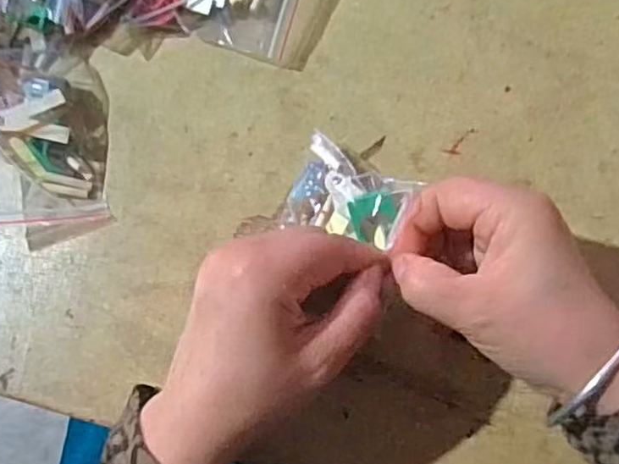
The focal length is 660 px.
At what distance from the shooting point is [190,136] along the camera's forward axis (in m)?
0.412

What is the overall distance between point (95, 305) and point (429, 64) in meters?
0.249

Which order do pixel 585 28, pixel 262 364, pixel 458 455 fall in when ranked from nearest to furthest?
pixel 262 364, pixel 458 455, pixel 585 28

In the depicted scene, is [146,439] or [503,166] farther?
[503,166]

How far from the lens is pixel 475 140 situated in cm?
39.1

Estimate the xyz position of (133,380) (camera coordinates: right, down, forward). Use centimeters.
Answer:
(-10.5, 8.9, 38.3)

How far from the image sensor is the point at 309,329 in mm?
297

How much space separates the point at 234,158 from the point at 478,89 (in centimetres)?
15.1

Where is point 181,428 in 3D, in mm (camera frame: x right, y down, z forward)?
(-58, 90, 291)

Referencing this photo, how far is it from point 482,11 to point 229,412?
28.0 cm

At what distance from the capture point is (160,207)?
40.4 centimetres

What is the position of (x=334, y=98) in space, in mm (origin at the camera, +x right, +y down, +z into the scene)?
(15, -79, 406)

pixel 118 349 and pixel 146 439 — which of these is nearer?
pixel 146 439

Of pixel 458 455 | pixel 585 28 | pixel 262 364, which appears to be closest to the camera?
pixel 262 364

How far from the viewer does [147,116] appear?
419 millimetres

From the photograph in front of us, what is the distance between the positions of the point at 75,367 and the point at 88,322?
0.028 metres

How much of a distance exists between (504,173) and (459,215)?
8.7cm

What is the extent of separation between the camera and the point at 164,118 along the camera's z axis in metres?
0.417

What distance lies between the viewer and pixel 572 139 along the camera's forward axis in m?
0.384

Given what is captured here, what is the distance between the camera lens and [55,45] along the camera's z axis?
0.428 metres

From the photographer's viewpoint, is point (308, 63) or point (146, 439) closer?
point (146, 439)

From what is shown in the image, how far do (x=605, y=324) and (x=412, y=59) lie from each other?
19.9 centimetres

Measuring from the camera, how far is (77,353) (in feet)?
1.284
